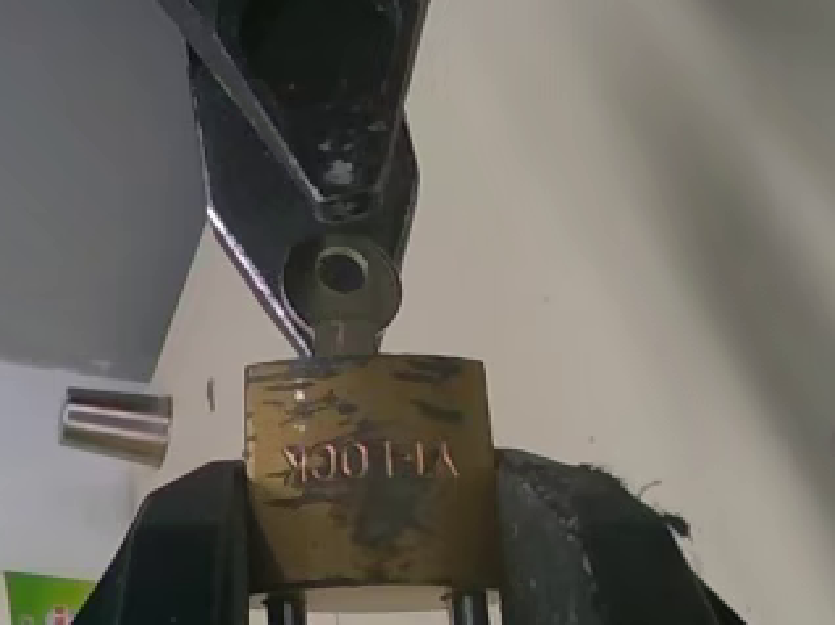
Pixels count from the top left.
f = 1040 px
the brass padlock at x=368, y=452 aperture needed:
2 cm
